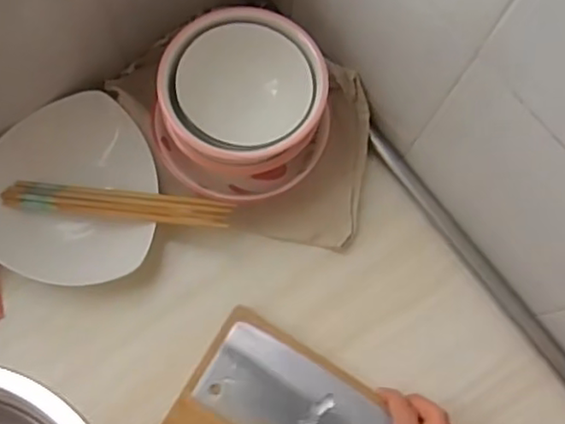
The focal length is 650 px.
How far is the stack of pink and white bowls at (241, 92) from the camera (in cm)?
63.2
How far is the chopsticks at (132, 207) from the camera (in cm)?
65.1
